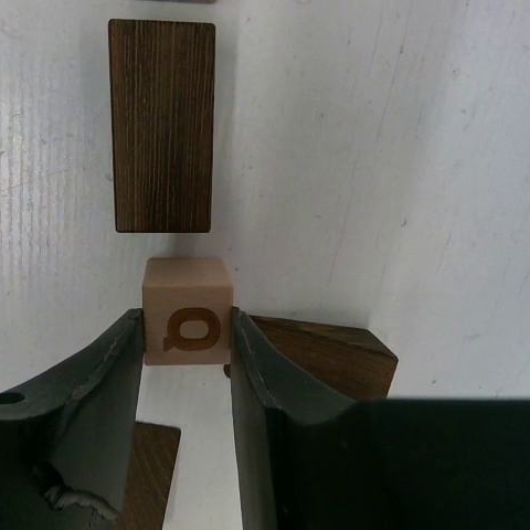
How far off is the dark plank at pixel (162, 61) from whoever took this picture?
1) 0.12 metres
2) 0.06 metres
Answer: 1) 0.12 metres
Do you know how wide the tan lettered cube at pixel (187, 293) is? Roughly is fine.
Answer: 0.03 metres
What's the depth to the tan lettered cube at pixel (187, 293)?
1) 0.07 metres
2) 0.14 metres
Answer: 2) 0.14 metres
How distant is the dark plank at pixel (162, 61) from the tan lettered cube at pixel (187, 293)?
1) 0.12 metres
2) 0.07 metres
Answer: 2) 0.07 metres
